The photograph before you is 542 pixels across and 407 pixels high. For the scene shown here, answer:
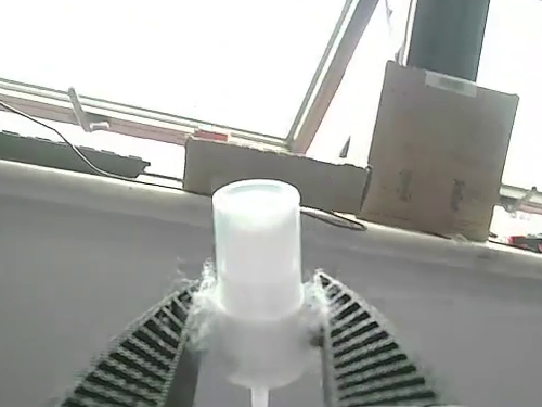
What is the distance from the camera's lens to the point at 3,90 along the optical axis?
2.395 feet

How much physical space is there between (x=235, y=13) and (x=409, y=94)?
33.1 cm

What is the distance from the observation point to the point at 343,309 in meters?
0.111

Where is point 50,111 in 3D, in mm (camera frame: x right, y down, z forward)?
(-340, -142, 742)

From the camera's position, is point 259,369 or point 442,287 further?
point 442,287

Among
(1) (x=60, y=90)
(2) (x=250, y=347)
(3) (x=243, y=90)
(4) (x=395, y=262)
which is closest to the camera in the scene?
(2) (x=250, y=347)

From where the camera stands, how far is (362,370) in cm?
9.4

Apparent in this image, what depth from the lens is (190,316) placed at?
0.355 feet

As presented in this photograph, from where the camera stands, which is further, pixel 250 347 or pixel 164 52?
pixel 164 52

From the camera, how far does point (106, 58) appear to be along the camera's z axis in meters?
0.784

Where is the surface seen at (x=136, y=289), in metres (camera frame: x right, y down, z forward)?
(-0.140, 0.089, 0.500)

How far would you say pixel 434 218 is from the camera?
0.621 metres

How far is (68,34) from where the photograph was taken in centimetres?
75.1

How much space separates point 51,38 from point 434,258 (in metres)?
0.643

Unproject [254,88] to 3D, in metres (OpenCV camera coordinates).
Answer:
(-0.030, -0.202, 0.865)

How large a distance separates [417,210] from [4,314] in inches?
18.59

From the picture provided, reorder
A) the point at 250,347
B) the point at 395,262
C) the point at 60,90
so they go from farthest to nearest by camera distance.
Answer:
1. the point at 60,90
2. the point at 395,262
3. the point at 250,347

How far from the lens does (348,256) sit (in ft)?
1.872

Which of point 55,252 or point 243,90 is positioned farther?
point 243,90

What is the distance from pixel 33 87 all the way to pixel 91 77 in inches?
3.66

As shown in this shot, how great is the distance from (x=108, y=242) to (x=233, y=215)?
41.7cm

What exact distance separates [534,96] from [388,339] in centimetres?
96.9

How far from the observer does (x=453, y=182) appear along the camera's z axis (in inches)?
24.48
